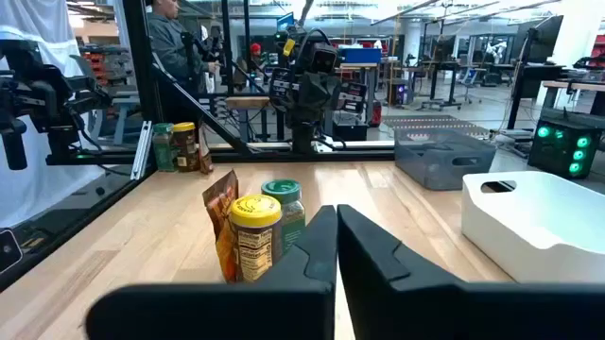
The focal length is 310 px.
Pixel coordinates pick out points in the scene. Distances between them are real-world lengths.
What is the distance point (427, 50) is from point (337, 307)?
538.8 cm

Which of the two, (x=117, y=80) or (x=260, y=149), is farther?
(x=117, y=80)

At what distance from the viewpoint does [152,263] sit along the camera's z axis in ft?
1.244

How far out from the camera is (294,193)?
32.3cm

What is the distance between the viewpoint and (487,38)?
4.610 meters

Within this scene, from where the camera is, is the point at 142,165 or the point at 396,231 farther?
the point at 142,165

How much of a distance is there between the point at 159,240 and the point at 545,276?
0.461 meters

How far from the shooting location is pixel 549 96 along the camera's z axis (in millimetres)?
3271

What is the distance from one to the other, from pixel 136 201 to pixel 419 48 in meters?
5.207

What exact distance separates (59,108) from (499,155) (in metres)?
4.045

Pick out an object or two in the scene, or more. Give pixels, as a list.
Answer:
- green-lidded jar (286,210)
- packet (224,222)
- yellow-lidded jar (255,235)

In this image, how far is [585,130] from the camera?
2.695 metres

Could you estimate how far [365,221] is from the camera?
0.290ft

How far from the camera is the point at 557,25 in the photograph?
315.1 centimetres

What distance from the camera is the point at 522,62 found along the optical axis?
3.339 meters

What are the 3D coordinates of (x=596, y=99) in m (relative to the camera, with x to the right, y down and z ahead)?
(2.833, -0.656, 2.894)

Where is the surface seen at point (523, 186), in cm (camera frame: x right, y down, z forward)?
(32.2, 2.7, 43.8)

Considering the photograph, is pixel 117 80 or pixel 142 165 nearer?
pixel 142 165
